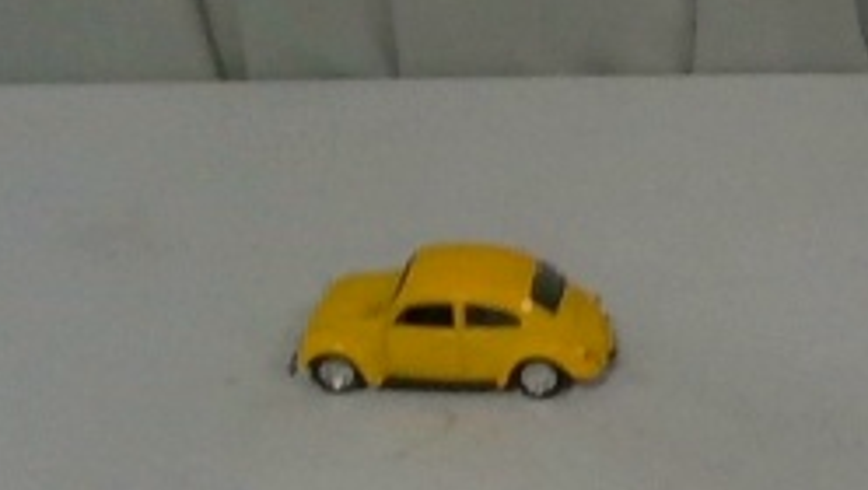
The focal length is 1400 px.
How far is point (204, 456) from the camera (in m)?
0.500
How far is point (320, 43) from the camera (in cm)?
68.7
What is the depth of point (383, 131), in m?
0.721
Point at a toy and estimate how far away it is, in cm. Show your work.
Location: (460, 327)
Opposite edges: (314, 313), (611, 324)
Apparent span = √((611 − 314)² + (324 − 313)²) = 297 px
Real span ≈ 10.6 cm
Depth = focal length × real span / apparent span = 1400 × 10.6 / 297 = 50.0 cm
